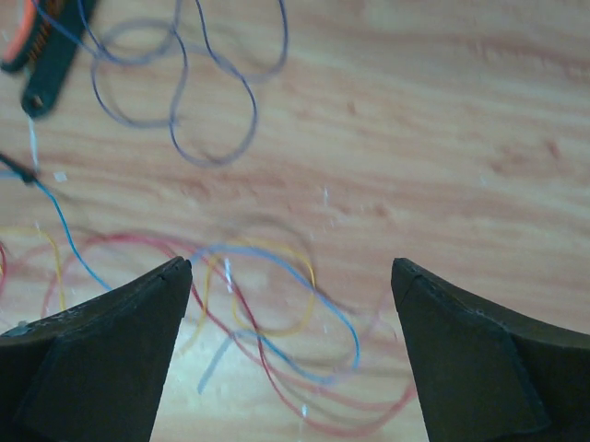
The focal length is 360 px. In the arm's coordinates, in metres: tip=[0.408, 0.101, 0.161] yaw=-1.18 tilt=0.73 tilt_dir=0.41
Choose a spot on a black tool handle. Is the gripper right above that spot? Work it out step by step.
Black tool handle: at (41, 92)
Where the gripper would land: (287, 218)
Error right in the picture ≈ -0.185 m
Error up in the picture ≈ 0.097 m
Picture right, in the arm's axes = (cos(yaw), sin(yaw)) = (cos(-1.18), sin(-1.18)) = (0.381, -0.925)
Picture up, in the arm's axes = (-sin(yaw), cos(yaw)) = (0.925, 0.381)
Move = error right * picture right + error up * picture up = -0.185 * (0.381, -0.925) + 0.097 * (0.925, 0.381) = (0.019, 0.208) m
New position = tip + move = (0.408, 0.101) + (0.019, 0.208) = (0.427, 0.309) m
Length of the move = sqrt(0.019^2 + 0.208^2) = 0.209 m
Lined up (within 0.02 m)? 0.209 >= 0.02, so no
